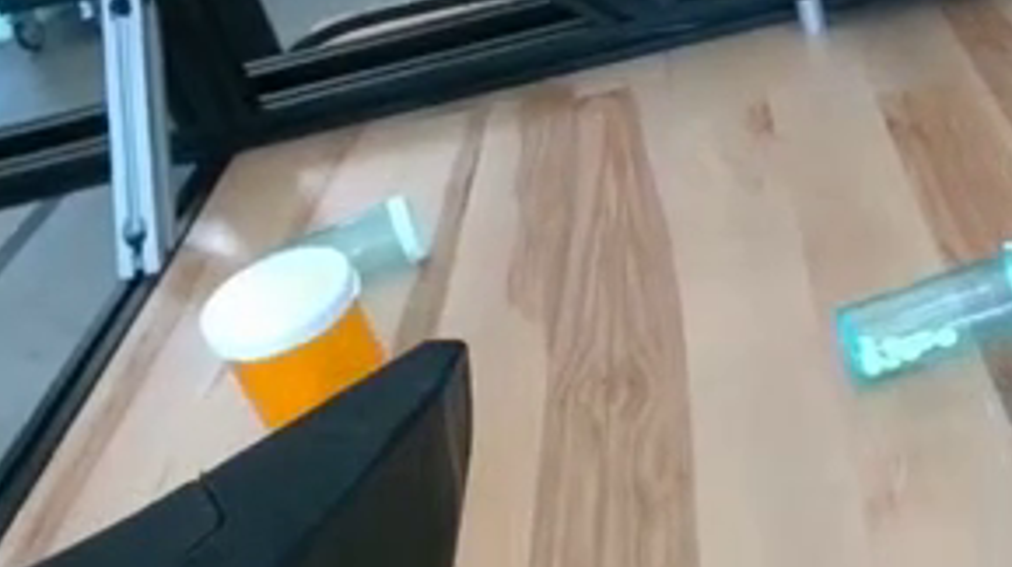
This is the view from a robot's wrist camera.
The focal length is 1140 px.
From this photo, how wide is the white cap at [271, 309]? 4.4 centimeters
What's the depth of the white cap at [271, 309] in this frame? 32.3 centimeters
